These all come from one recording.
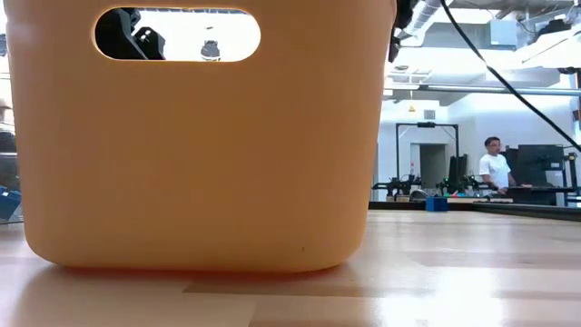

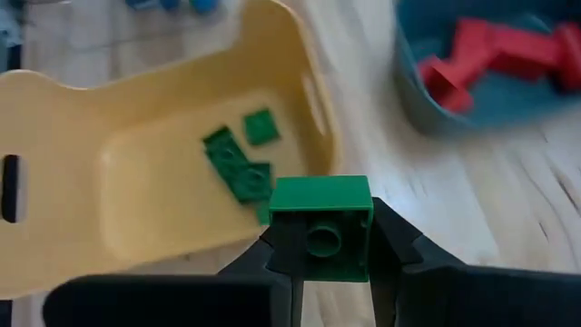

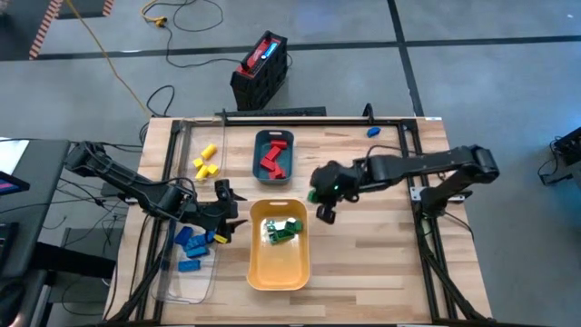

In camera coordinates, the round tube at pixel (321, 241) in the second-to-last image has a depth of 9.2 centimetres.
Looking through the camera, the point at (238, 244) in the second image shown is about 30.0 centimetres away.
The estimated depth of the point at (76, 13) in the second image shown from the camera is 42.2 centimetres.
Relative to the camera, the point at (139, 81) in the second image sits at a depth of 29.3 centimetres.
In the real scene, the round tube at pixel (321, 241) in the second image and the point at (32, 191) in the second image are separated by 29.9 centimetres, point to point.
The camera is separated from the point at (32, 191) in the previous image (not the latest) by 26.3 centimetres.
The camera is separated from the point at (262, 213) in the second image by 28.3 centimetres.
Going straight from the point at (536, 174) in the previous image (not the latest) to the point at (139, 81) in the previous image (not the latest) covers 39.8 centimetres.
